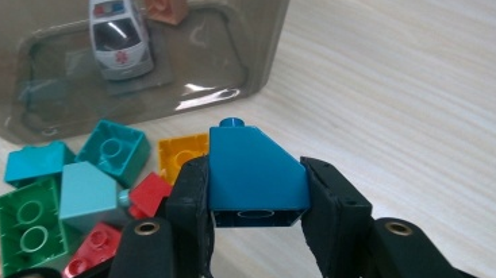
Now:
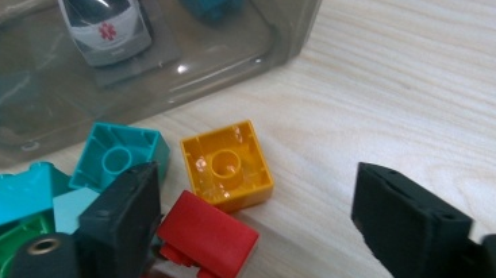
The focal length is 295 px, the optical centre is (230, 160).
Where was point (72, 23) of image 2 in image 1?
[97, 48]
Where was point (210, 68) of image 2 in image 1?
[192, 92]
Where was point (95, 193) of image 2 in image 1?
[92, 167]
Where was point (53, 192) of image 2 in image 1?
[63, 162]
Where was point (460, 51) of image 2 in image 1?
[380, 105]
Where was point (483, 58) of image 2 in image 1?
[395, 113]
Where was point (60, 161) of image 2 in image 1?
[70, 143]
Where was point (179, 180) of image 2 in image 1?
[154, 170]
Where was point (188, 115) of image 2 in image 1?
[170, 125]
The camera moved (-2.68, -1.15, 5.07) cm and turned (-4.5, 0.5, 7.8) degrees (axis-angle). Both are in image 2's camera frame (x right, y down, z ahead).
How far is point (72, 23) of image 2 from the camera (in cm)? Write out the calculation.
Same point in image 1: (97, 48)
Lens distortion: small
With the camera's turn undone = (97, 48) rotated by (4.5, -0.5, -7.8) degrees = (74, 40)
Disparity in y = 40 - 23 = 17 px
Pixels from centre = 40 - 160 = -120 px
Depth = (focal length * move down - pixels from centre * move ahead) / disparity = (295 * (-1.15) - (-120) * 5.07) / 17 = (-339.25 - (-608.4)) / 17 = 269.15 / 17 = 15.8 cm
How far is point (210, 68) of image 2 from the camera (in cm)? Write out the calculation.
Same point in image 1: (192, 92)
Lens distortion: small
With the camera's turn undone = (192, 92) rotated by (4.5, -0.5, -7.8) degrees = (178, 73)
Disparity in x = 178 - 210 = -32 px
Pixels from centre = 178 - 230 = -52 px
Depth = (focal length * move right - pixels from centre * move ahead) / disparity = (295 * (-2.68) - (-52) * 5.07) / (-32) = (-790.6 - (-263.64)) / (-32) = -526.96 / (-32) = 16.5 cm
